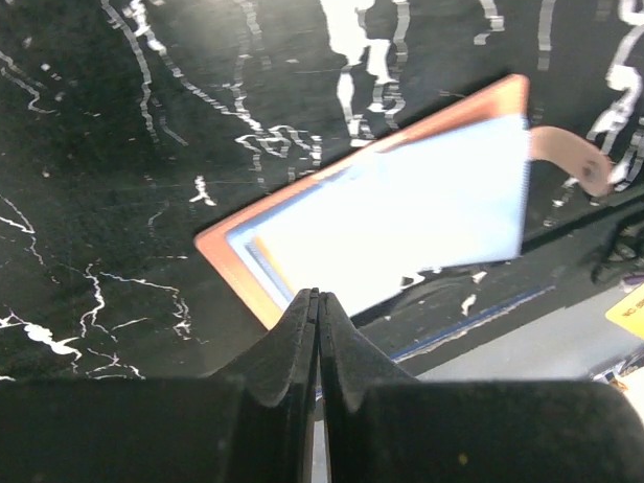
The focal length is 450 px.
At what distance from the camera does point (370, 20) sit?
0.514ft

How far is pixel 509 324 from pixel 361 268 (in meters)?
0.235

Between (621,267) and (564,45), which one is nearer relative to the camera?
(564,45)

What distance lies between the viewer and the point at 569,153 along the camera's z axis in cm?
22.3

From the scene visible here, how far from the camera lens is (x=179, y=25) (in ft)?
0.443

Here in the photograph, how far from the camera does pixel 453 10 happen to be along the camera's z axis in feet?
0.543

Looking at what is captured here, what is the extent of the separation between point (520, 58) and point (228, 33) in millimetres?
127

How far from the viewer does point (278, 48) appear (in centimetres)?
15.1

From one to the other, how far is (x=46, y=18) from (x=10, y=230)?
78mm

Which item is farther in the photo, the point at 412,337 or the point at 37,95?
the point at 412,337

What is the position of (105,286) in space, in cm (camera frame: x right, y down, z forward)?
(-9.5, 2.0, 19.6)

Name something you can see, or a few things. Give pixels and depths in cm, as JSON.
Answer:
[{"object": "holder", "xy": [245, 282], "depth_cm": 22.2}]

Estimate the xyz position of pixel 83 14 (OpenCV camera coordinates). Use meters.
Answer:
(-0.066, -0.063, 0.124)

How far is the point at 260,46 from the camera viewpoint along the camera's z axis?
14.9cm

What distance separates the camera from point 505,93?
19.7 cm

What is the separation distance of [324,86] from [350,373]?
0.395 feet

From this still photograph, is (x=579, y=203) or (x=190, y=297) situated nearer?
(x=190, y=297)

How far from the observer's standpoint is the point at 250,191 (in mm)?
190
